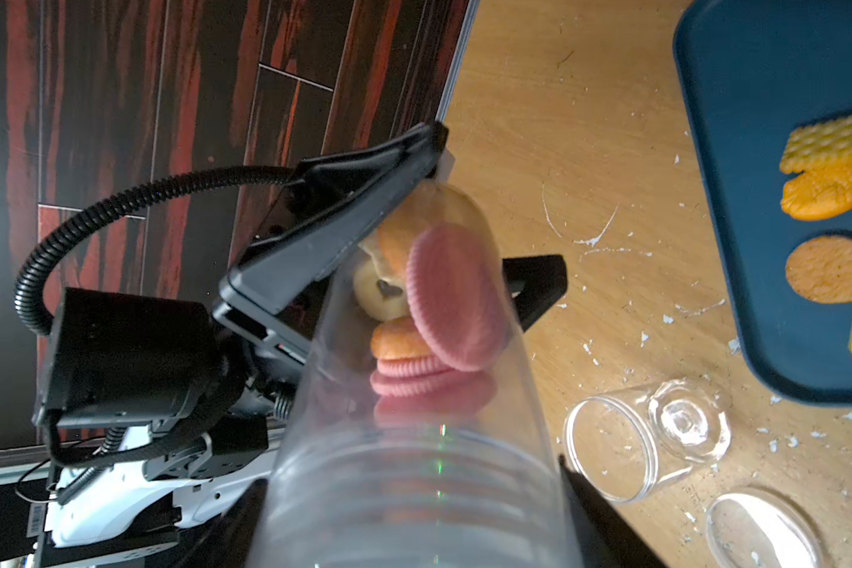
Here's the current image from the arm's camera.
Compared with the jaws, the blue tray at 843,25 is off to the right.
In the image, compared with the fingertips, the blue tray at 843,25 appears higher.
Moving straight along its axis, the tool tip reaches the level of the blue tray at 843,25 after 0.250 metres.
